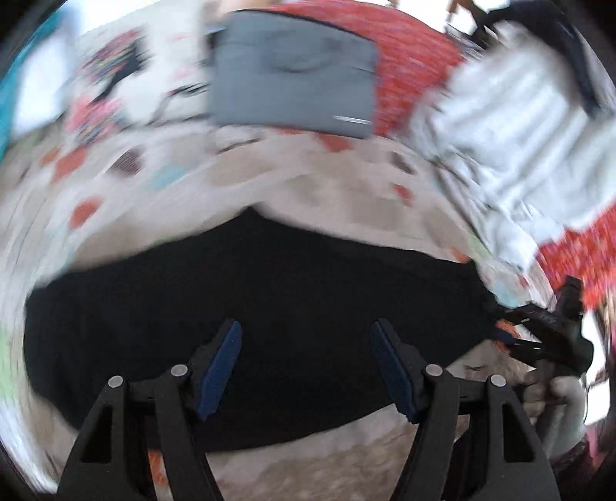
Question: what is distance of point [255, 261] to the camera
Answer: Approx. 233mm

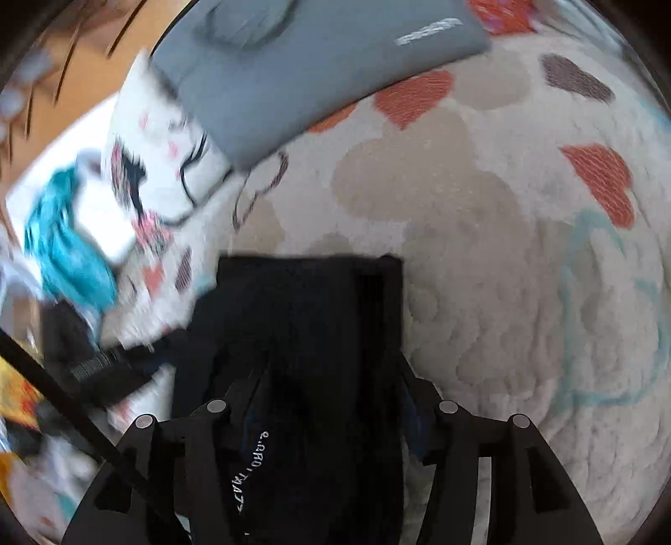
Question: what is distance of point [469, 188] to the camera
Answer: Approx. 129mm

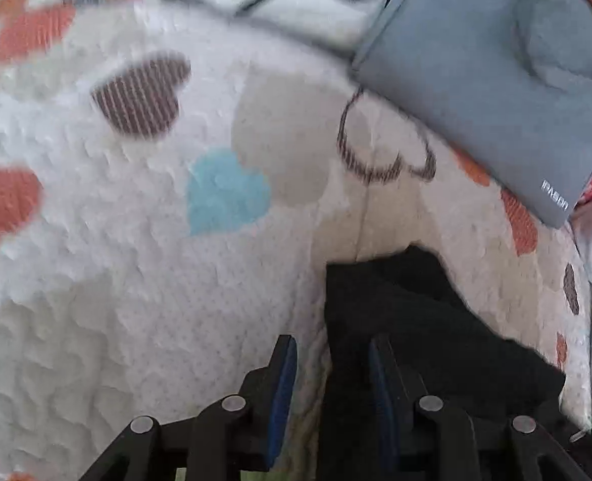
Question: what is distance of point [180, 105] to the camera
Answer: Approx. 186mm

